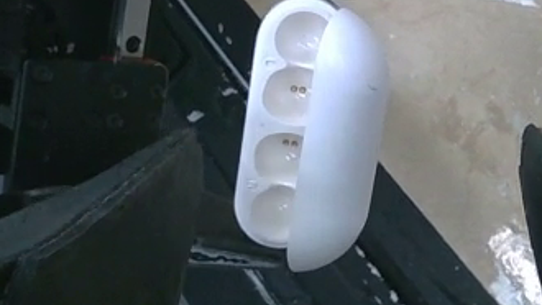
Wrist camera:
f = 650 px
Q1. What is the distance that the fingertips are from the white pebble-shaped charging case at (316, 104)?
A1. Something like 0.6in.

